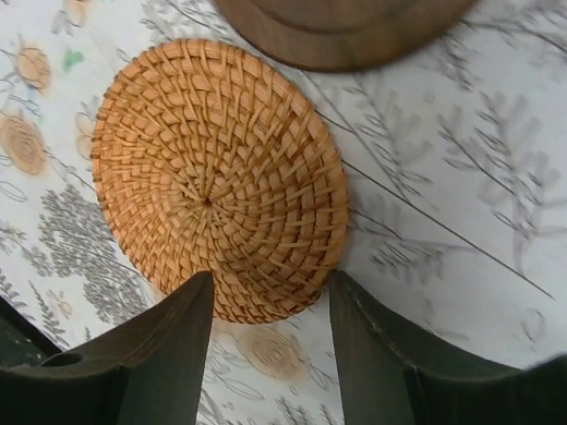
From the camera, how far is the surface at (348,175) in mm?
136 mm.
Which of the surface at (543,290) and the surface at (490,364) is at the greater distance from the camera?
The surface at (543,290).
Estimate the distance from the camera to the surface at (350,272). Give it in mm.
148 mm.
How far from the camera would you say the surface at (312,93) is in mm?
131 mm.
